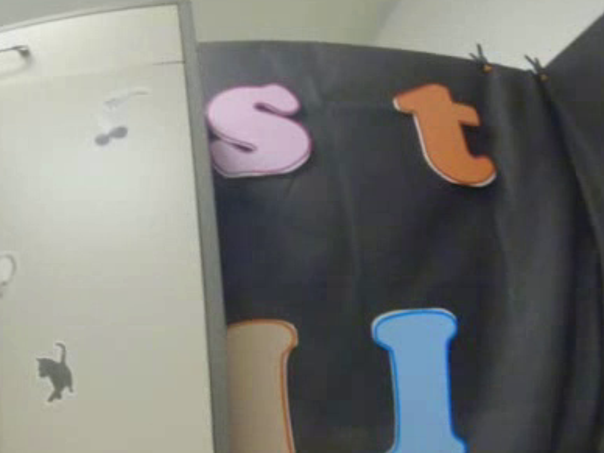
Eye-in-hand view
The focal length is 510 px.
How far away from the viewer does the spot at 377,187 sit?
95.5 cm
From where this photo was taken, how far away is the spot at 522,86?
117.2 cm
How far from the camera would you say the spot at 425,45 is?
197.5 cm
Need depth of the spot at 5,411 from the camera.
36.0 cm
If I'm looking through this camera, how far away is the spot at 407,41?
213.7 cm
